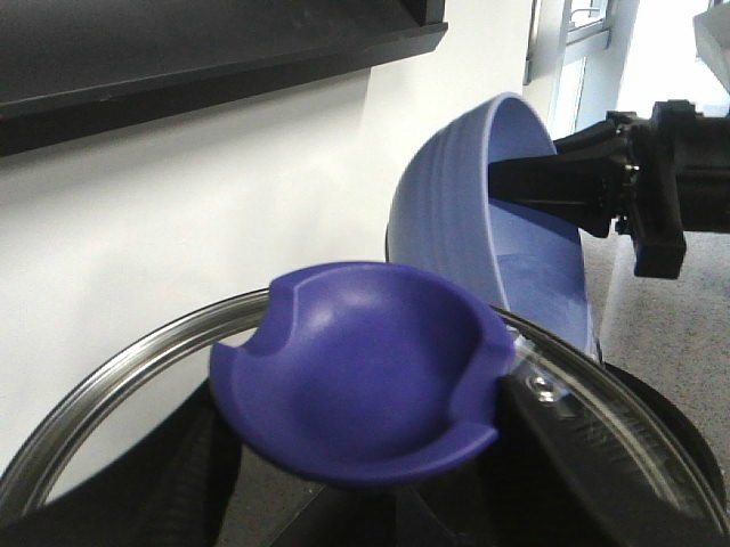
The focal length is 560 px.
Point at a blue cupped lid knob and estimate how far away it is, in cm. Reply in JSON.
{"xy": [361, 384], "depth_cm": 12.0}
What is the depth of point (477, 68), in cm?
68.8
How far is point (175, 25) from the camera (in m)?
0.29
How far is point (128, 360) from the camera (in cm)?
17.0
